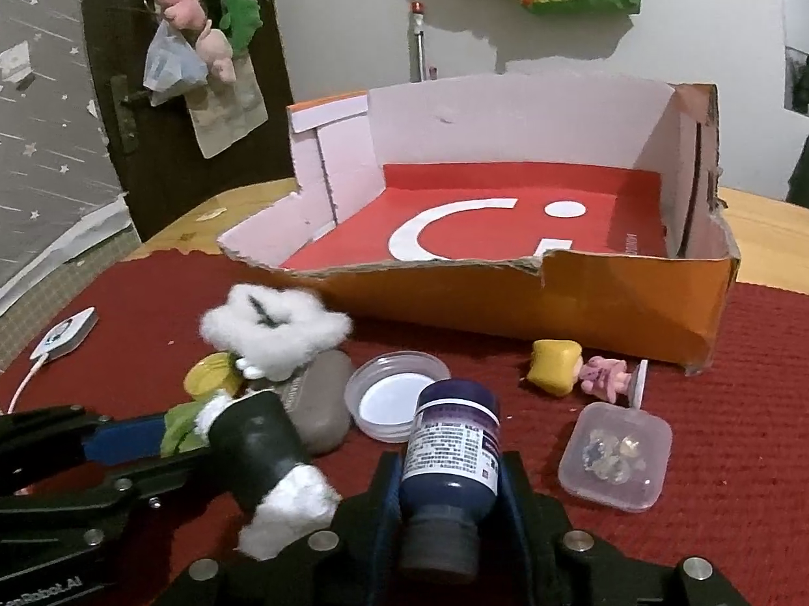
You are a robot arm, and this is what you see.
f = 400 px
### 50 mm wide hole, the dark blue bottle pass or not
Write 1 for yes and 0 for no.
1

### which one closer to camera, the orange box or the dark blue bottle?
dark blue bottle

